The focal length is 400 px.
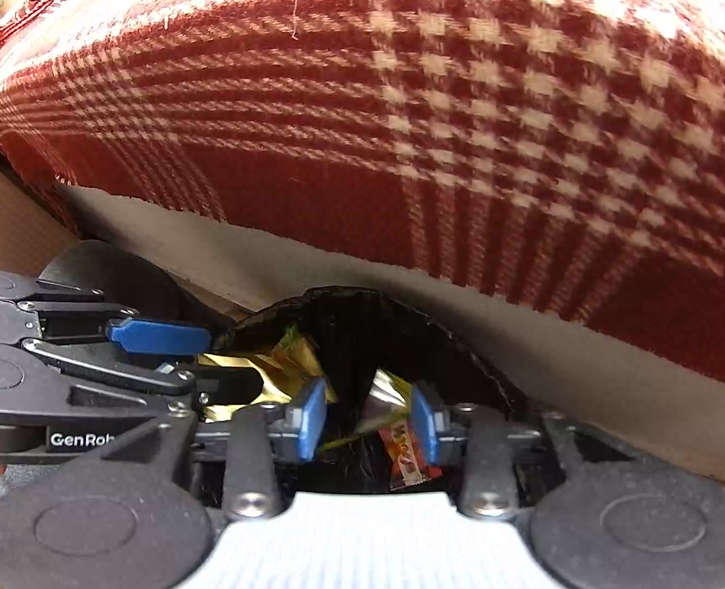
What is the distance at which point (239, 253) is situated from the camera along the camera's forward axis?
477 millimetres

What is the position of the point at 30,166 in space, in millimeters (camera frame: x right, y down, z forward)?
(-386, -145, 339)

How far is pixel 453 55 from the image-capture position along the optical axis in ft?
0.275

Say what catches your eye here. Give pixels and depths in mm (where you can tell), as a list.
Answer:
- silver wrapper (385,394)
- black bag (354,300): 343 mm

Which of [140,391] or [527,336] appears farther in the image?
[527,336]

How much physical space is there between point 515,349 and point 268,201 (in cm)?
25.6

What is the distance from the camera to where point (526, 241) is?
0.446 feet

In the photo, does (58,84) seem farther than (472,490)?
Yes

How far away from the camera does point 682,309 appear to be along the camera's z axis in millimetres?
114

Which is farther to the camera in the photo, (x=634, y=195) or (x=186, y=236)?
(x=186, y=236)

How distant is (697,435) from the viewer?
1.068 feet

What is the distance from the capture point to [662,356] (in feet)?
0.482

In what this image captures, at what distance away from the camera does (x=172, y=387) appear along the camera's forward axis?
5.36 inches

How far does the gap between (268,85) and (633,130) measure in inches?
4.30

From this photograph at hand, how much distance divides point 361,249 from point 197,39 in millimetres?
123

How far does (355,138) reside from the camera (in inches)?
5.07

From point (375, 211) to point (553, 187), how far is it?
76 millimetres

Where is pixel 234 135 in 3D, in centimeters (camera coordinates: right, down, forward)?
(-5.4, -6.6, 15.6)
